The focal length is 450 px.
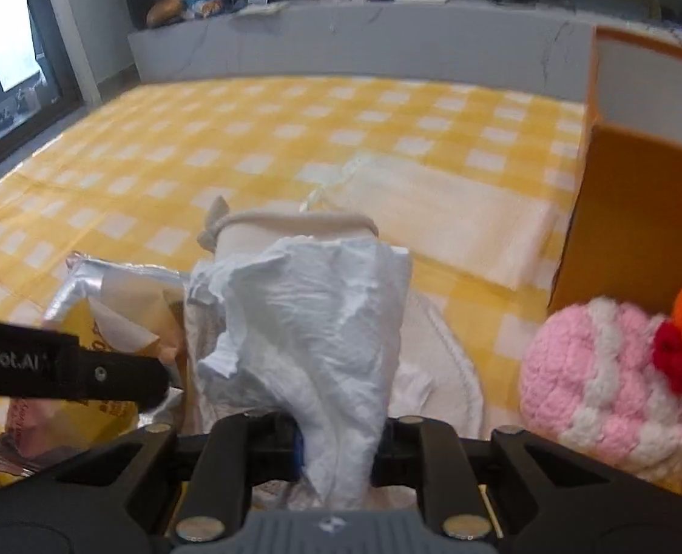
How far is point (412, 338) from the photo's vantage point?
229 mm

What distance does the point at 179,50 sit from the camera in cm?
208.3

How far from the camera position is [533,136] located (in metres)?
0.380

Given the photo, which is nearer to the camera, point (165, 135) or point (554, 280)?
point (554, 280)

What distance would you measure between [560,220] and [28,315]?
1.309ft

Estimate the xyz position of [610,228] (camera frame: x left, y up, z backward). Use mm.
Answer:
(-119, 22, -176)

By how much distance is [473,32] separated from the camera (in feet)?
4.726

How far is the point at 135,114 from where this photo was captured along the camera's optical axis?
586mm

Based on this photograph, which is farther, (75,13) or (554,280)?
(75,13)

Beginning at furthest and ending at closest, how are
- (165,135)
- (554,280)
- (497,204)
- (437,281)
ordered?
(165,135)
(497,204)
(437,281)
(554,280)

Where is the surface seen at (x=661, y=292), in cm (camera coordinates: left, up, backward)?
(-15.3, -0.6, -17.8)

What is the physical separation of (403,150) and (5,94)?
3.527 metres

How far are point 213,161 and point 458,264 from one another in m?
0.265

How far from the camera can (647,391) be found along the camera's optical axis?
0.157m

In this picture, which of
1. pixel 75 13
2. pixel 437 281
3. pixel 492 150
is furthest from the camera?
pixel 75 13

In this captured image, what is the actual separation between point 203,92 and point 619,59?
20.93 inches

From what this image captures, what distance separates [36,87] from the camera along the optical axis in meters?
2.410

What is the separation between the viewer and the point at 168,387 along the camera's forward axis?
0.167 metres

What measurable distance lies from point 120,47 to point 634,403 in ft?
9.789

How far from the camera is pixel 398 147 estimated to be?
386mm

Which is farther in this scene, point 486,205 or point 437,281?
point 486,205

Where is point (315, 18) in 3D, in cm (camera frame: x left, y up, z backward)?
(10.3, 107.7, -167.6)

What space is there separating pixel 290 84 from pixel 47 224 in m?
0.343
